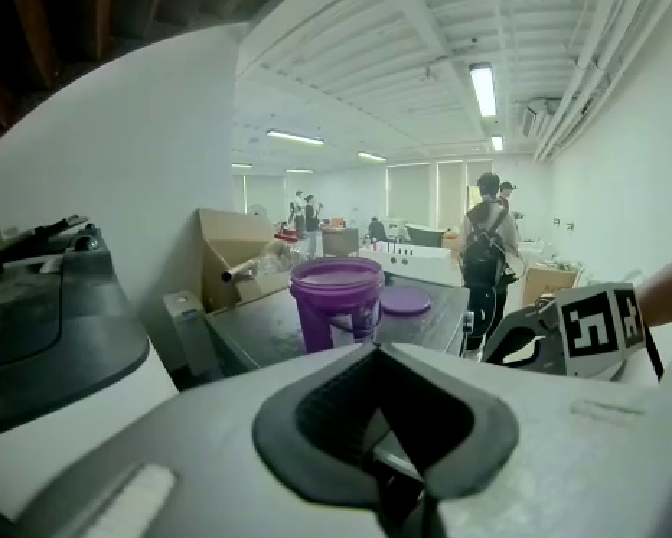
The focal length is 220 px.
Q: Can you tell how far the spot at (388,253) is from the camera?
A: ~334.9 cm
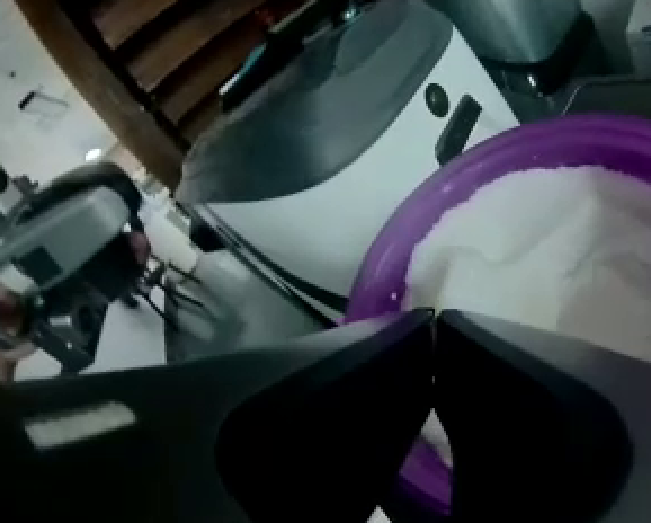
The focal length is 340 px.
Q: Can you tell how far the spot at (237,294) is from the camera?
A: ~266.5 cm
